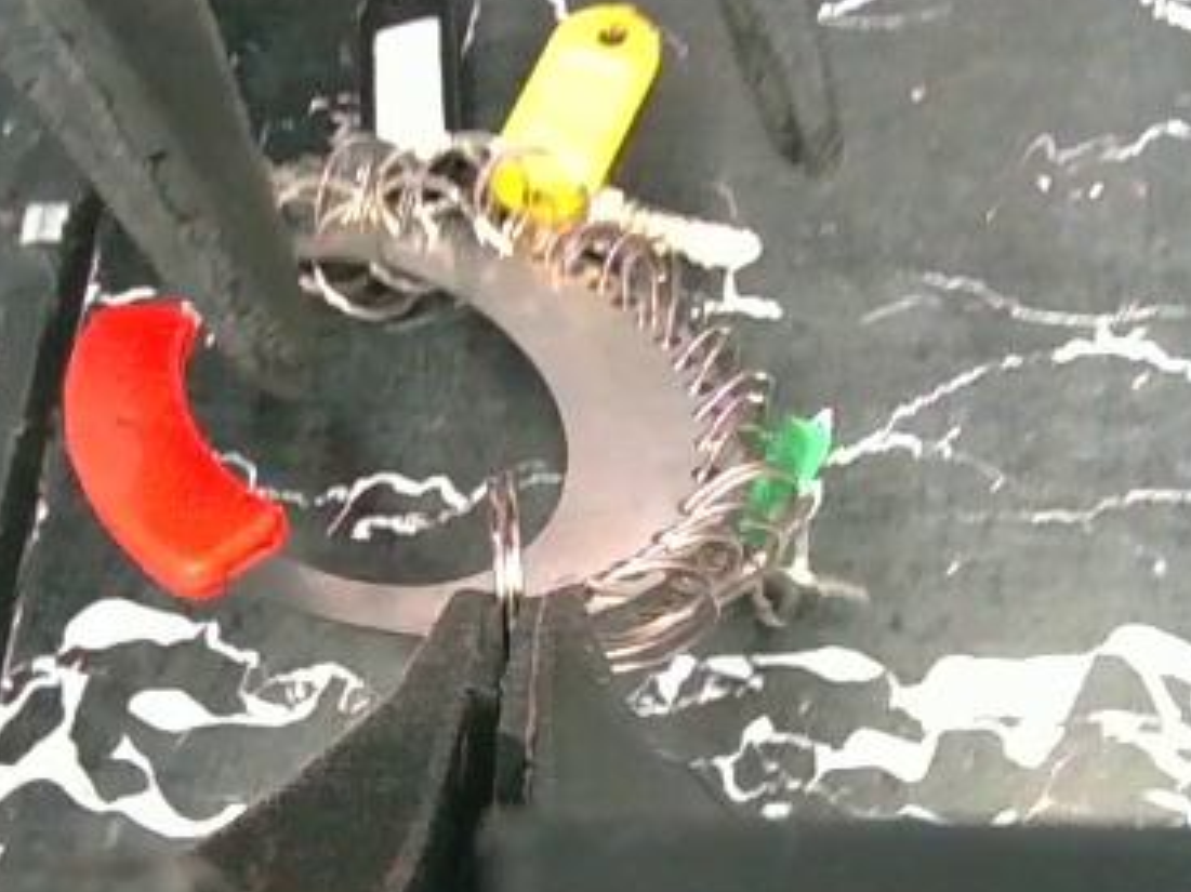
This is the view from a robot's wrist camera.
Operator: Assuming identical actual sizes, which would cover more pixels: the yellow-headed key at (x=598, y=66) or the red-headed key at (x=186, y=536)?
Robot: the red-headed key
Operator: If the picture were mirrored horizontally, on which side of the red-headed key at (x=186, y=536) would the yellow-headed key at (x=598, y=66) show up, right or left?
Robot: left
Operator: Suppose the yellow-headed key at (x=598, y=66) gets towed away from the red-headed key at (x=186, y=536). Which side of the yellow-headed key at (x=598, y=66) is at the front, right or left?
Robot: right
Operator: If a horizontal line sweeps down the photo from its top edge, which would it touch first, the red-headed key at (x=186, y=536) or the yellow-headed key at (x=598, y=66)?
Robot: the yellow-headed key
